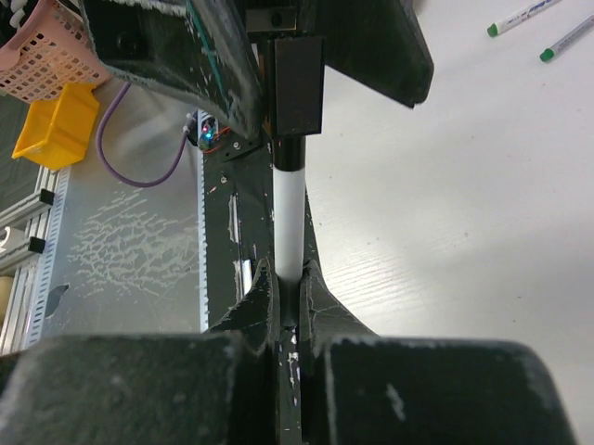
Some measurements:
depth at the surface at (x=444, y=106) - 0.40 meters
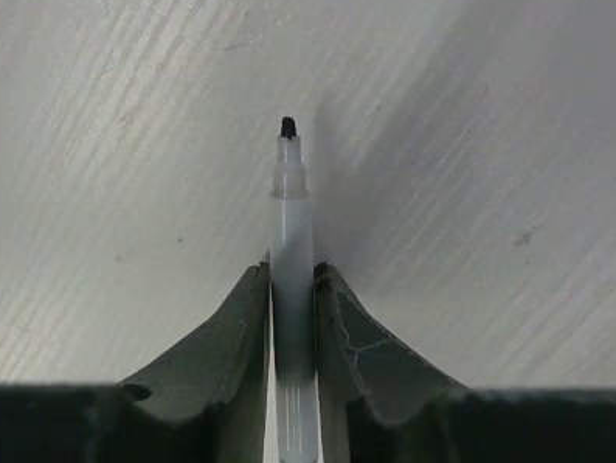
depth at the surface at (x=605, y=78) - 0.12 meters
